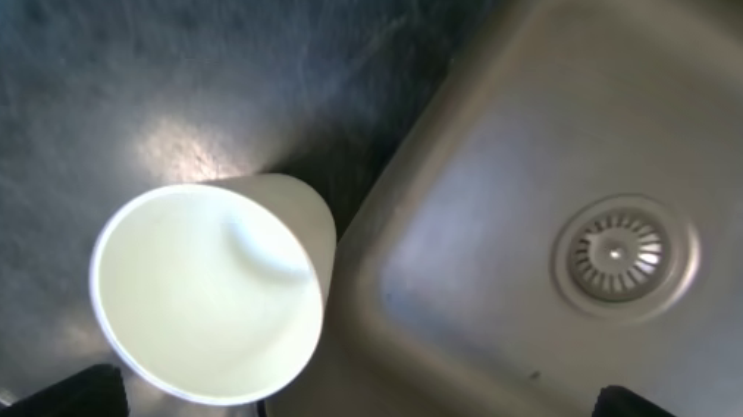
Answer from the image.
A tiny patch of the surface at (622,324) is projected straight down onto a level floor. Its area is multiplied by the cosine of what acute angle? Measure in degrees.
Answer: 4
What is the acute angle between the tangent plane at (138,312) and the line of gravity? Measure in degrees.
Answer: 13
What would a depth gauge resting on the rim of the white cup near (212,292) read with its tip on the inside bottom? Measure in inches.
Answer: 3.3
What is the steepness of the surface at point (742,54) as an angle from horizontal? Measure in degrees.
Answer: 28
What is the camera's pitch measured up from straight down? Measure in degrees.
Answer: 13
